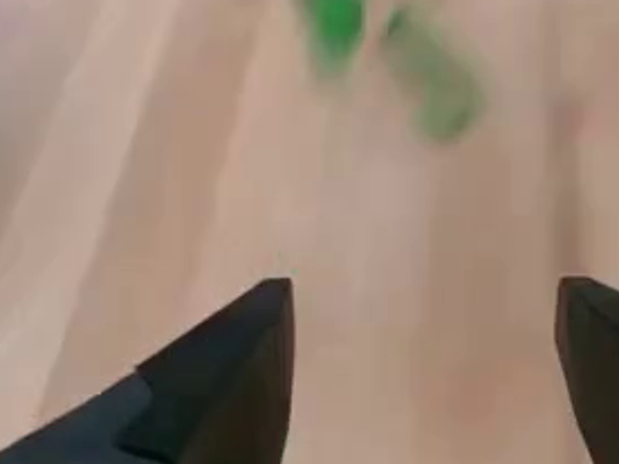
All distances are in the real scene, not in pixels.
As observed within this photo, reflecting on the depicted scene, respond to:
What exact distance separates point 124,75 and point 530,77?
0.197m

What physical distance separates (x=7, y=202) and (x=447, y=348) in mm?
207

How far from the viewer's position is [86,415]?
2.68 inches

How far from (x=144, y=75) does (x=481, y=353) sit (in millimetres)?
216

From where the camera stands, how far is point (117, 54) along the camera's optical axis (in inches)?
14.73

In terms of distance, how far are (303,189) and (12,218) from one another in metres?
0.132

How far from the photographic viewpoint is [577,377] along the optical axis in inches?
3.81

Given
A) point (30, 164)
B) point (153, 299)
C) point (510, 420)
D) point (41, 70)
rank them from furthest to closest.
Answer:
point (41, 70)
point (30, 164)
point (153, 299)
point (510, 420)

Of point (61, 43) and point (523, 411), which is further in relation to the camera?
point (61, 43)

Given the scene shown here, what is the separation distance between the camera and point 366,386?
25.6 centimetres

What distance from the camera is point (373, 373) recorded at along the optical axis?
0.258 meters

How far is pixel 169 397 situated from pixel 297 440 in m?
0.189

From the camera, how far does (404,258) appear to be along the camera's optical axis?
0.280 metres

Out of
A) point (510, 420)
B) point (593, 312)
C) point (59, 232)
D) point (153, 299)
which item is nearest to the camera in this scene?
point (593, 312)

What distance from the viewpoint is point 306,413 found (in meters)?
0.256

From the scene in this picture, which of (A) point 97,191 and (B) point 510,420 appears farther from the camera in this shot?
(A) point 97,191

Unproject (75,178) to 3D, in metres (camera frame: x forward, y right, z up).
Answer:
(0.335, -0.105, 0.025)

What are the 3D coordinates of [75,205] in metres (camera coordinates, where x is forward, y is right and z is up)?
(0.327, -0.103, 0.012)

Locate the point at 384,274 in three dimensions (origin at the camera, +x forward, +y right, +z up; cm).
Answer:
(27.8, 2.9, -1.6)

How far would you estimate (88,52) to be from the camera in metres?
0.379

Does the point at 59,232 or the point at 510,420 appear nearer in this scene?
the point at 510,420

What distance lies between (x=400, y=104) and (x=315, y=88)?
42mm

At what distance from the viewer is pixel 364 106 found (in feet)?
1.065
